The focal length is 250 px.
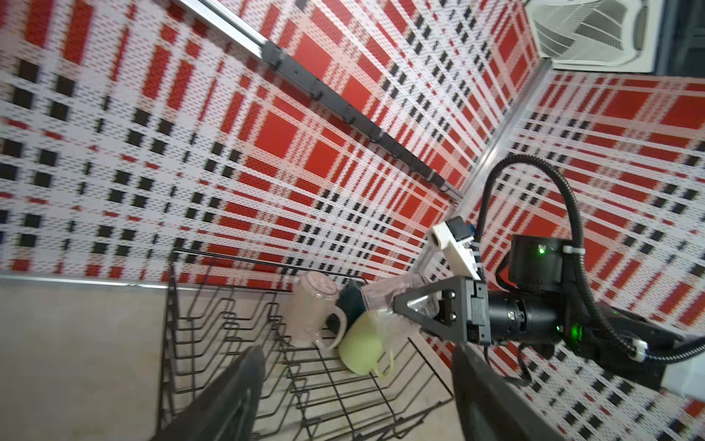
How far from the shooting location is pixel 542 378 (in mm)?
660

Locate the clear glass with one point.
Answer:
(381,301)

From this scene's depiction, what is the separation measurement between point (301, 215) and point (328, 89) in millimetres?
288

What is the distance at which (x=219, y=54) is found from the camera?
395 millimetres

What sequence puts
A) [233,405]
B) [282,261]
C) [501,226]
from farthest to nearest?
[501,226] > [282,261] > [233,405]

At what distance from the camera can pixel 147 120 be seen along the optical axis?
390 millimetres

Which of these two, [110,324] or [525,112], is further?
[525,112]

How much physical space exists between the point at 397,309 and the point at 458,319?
6.4 centimetres

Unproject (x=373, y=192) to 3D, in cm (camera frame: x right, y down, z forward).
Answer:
(4.6, -6.8, 71.1)

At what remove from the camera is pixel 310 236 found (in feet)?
2.216

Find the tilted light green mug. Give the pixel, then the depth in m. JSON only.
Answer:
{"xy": [362, 344], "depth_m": 0.504}

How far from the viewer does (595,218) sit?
65.0 cm

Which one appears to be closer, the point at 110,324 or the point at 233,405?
the point at 233,405

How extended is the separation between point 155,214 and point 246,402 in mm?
514

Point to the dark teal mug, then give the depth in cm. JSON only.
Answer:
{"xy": [353, 301], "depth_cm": 56.0}

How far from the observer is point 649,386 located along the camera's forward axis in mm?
245

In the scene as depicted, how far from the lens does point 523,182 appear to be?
79.7cm

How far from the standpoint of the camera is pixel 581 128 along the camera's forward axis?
0.720 metres

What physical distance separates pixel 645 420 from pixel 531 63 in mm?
922

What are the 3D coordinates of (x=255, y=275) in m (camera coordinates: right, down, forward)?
(-0.266, 0.138, 0.640)
